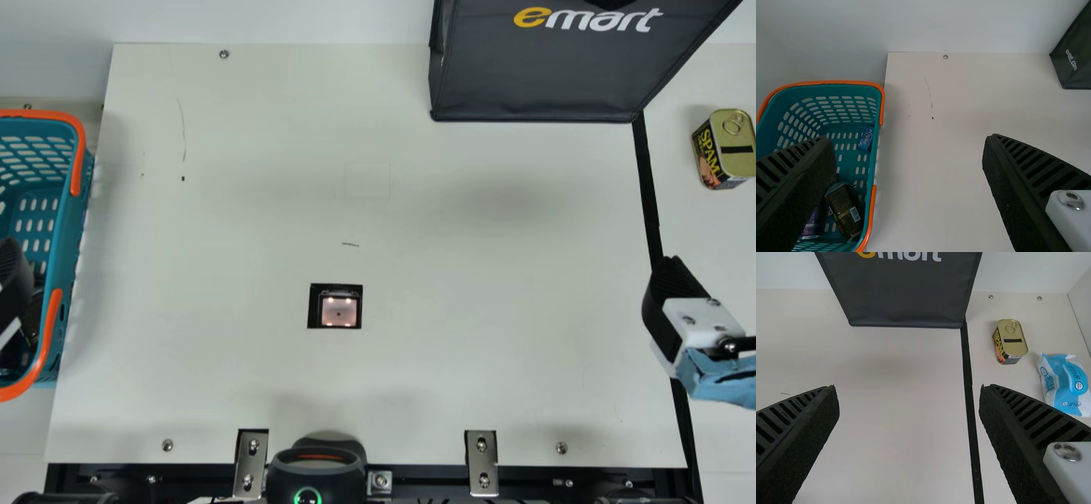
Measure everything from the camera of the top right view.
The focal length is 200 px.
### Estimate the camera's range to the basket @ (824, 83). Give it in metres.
I'd say 0.505 m.

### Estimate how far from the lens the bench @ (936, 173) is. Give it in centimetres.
Somewhere near 44.4 cm.

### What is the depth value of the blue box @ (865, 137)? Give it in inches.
I'd estimate 24.1 in.

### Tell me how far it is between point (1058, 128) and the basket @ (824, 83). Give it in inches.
Straight line: 22.9 in.

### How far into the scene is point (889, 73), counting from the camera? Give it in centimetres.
Around 57.4 cm.

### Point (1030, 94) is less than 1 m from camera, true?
Yes

